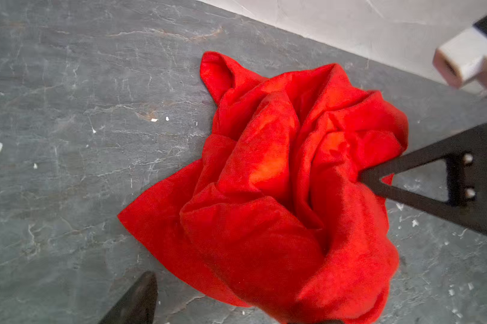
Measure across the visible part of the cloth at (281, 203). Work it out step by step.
Physical span ≈ 22.5 cm
Opposite edges: (229, 303), (348, 78)
Span in pixels = √((348 - 229)² + (303 - 78)²) = 255 px
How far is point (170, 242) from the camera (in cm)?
16.2
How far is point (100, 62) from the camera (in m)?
0.24
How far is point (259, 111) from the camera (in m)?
0.18
